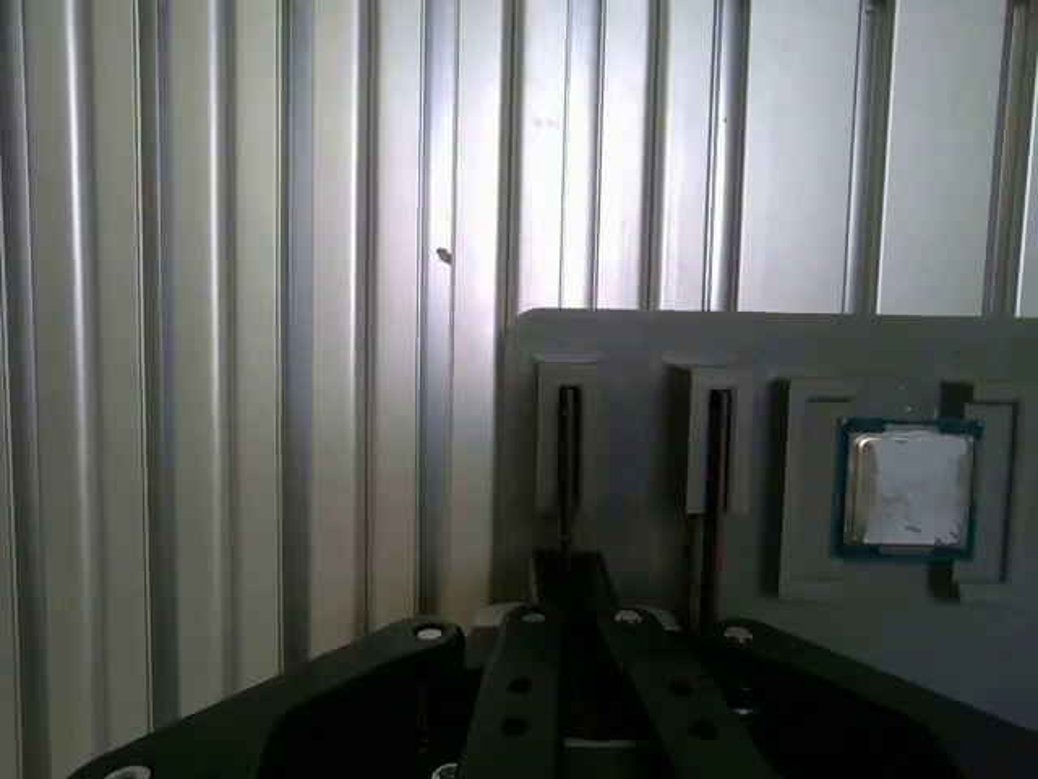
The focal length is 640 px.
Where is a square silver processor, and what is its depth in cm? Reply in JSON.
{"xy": [910, 474], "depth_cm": 16.2}
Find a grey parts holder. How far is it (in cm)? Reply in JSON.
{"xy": [737, 542], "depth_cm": 17.4}
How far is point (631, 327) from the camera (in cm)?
17.1
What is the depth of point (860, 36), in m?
0.174
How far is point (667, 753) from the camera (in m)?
0.073
